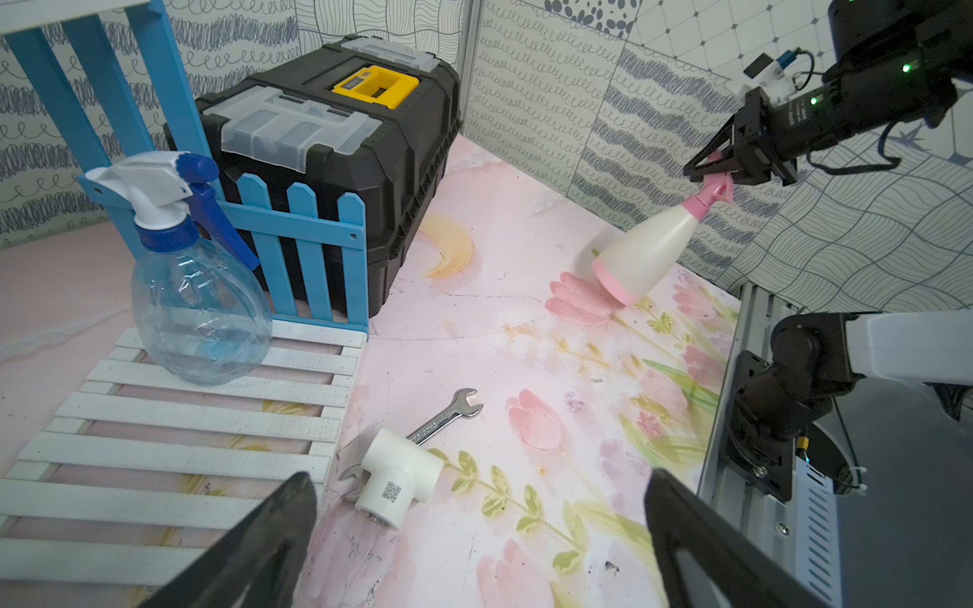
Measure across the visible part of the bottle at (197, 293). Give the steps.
Real size ≈ 18.0 cm
Endpoints: (150, 152), (227, 382)
Apparent size = √((227 - 150)² + (382 - 152)²) = 243 px
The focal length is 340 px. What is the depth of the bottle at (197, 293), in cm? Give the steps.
Depth = focal length · real size / apparent size = 340 · 18.0 / 243 = 25.2 cm
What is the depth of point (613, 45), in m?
0.620
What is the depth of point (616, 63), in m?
0.628
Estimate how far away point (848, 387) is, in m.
0.323
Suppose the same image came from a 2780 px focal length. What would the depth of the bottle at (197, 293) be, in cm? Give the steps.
Depth = focal length · real size / apparent size = 2780 · 18.0 / 243 = 205.9 cm
